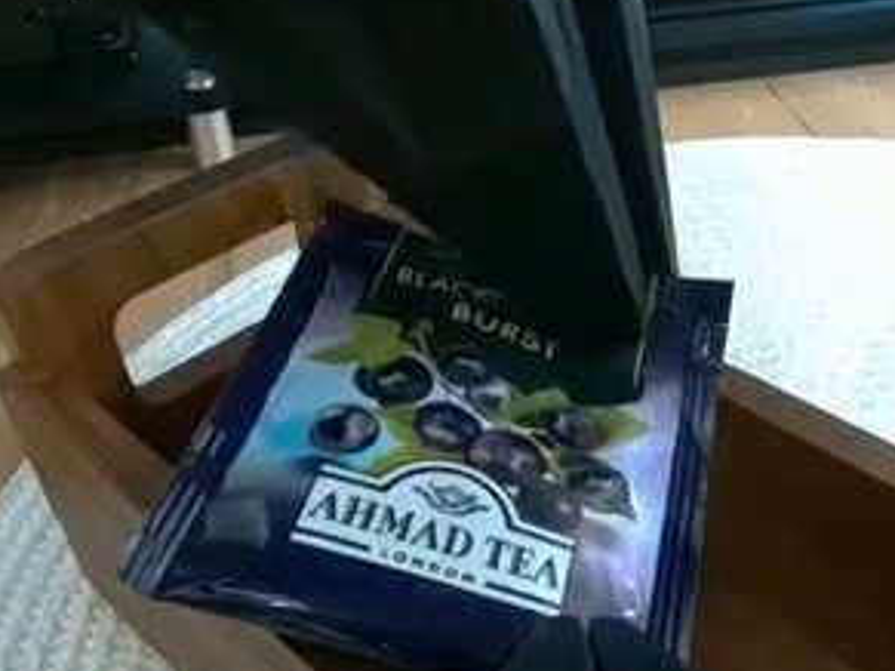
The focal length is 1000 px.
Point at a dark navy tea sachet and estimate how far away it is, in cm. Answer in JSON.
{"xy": [413, 503], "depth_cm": 12.5}
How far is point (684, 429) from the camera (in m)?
0.140
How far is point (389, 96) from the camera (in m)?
0.127
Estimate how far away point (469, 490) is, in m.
0.127
